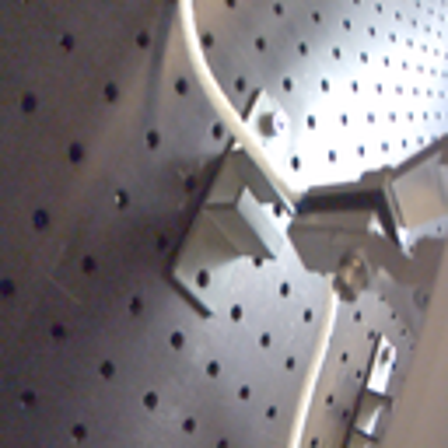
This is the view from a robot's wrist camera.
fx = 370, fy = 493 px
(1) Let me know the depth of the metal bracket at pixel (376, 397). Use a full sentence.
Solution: Seen from the camera, the metal bracket at pixel (376, 397) lies at a depth of 25.0 cm.
